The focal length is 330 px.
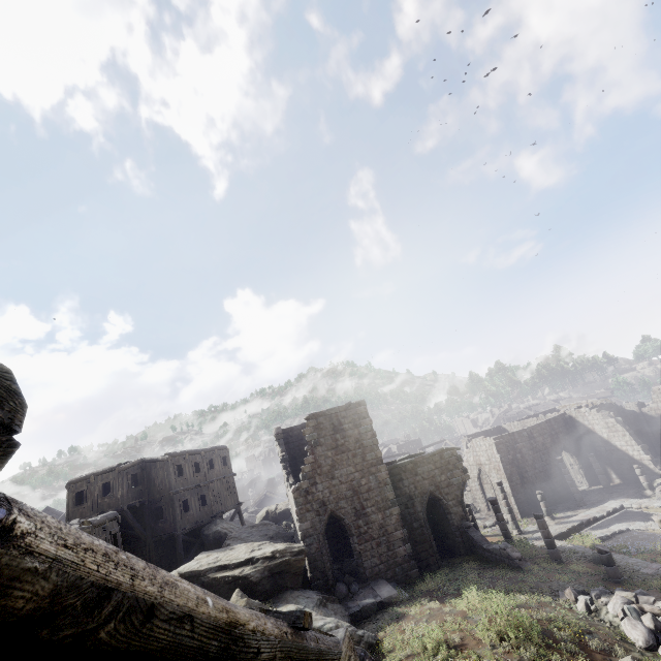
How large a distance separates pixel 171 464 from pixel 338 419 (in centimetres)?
1497

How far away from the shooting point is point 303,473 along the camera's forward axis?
65.2 ft

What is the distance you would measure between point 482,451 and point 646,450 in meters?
13.0

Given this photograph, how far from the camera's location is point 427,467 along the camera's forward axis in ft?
73.7

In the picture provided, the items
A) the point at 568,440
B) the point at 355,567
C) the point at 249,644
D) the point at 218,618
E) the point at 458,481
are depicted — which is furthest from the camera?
the point at 568,440

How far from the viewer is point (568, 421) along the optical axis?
34125 millimetres

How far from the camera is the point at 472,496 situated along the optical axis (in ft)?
116

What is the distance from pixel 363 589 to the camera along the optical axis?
17953 mm

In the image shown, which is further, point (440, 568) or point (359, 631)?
point (440, 568)

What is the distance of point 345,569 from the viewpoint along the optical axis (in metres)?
19.6

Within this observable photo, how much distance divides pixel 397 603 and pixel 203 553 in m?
11.1

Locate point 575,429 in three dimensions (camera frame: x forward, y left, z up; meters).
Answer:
(33.66, -24.98, -10.04)

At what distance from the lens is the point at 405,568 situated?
19.0 m

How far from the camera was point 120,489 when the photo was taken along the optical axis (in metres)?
23.9

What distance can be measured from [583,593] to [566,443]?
23577 millimetres

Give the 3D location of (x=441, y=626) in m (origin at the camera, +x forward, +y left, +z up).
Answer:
(12.55, -4.22, -11.24)

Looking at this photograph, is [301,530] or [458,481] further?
[458,481]

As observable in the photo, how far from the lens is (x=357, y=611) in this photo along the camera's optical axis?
15.9 m

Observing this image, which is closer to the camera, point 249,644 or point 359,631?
point 249,644

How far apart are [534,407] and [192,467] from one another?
75.4m

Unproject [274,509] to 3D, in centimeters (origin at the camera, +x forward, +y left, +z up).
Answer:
(3469, 591, -1881)

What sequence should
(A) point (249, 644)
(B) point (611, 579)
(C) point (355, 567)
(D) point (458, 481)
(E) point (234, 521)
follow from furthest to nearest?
(E) point (234, 521) → (D) point (458, 481) → (C) point (355, 567) → (B) point (611, 579) → (A) point (249, 644)

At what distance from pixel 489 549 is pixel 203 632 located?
23.2m
